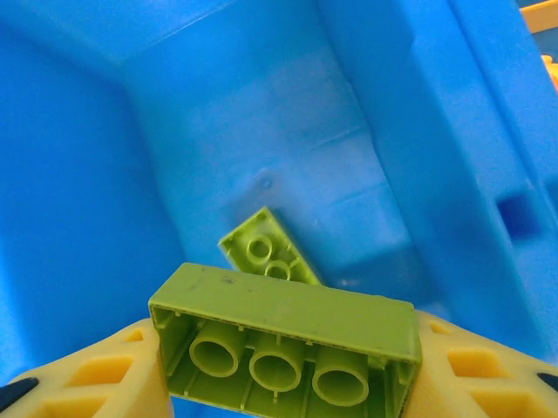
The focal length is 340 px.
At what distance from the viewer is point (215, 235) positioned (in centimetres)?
20.1

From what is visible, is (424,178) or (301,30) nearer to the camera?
(424,178)

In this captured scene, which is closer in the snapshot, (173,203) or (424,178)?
(424,178)

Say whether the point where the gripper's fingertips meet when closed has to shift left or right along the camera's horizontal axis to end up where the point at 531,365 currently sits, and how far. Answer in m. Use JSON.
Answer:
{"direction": "right", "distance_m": 0.047}

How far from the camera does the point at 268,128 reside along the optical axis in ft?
0.64

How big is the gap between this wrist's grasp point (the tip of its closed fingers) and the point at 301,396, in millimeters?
17

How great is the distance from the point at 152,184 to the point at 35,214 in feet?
0.28

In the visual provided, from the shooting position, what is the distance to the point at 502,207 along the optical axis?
0.07m

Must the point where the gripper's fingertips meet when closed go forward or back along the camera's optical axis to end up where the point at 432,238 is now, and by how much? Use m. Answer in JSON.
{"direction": "forward", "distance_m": 0.044}

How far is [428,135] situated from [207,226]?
14.1cm

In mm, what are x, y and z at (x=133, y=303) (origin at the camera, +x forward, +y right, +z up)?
(150, -65, -42)

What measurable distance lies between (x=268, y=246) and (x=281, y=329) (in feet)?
0.30

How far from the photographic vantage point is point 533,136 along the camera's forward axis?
7.1 centimetres

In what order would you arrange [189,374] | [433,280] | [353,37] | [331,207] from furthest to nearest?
[331,207]
[433,280]
[353,37]
[189,374]

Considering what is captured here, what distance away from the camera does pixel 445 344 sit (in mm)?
73

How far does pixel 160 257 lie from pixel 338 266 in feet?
0.32

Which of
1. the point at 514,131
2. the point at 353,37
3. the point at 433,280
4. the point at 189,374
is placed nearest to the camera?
the point at 514,131

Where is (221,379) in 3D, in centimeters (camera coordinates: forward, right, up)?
(9.6, -1.7, -4.8)

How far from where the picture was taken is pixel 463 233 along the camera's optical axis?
0.10m

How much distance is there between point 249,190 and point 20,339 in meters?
0.12

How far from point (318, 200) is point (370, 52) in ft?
0.28

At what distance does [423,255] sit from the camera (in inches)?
6.55

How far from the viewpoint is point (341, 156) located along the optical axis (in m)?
0.19

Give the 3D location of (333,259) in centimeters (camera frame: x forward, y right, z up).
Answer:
(18.7, 2.9, -2.7)

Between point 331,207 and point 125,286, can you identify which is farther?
point 331,207

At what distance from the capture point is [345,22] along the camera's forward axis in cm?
13.9

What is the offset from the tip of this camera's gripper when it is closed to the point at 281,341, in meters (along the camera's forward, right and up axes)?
(-0.006, -0.001, 0.001)
